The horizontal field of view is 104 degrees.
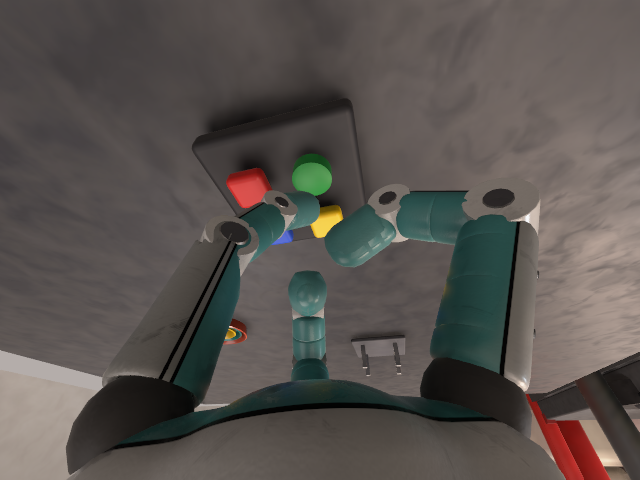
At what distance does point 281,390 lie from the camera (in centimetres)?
3.4

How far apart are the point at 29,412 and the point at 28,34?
7.994 meters

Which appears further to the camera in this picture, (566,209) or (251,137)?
(566,209)

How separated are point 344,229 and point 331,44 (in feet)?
0.384

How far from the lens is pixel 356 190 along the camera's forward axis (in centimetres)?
19.1

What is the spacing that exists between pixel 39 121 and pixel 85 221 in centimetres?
10.6

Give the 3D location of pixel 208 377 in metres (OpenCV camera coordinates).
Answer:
(-0.024, 0.030, 0.055)

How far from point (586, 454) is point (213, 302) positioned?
21.033 feet

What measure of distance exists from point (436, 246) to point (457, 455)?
270 mm

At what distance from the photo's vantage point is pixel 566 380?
750 millimetres

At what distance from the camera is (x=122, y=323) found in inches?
17.57

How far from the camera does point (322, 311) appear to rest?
12.9 centimetres

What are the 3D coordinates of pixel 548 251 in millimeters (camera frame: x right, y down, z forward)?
(256, 13, 283)

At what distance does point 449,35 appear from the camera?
138 millimetres

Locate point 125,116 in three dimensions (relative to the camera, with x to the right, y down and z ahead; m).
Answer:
(-0.133, -0.085, 0.173)

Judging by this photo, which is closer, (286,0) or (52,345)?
(286,0)

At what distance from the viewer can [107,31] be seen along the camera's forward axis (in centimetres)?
13.8

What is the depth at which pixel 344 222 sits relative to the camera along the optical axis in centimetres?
9.5

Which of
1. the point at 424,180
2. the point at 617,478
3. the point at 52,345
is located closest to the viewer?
the point at 424,180

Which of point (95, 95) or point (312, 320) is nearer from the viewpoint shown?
point (312, 320)

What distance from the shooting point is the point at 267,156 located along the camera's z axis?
170 millimetres

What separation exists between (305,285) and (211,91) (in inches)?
5.51

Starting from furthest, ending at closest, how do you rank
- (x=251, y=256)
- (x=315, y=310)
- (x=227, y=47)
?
(x=227, y=47), (x=315, y=310), (x=251, y=256)
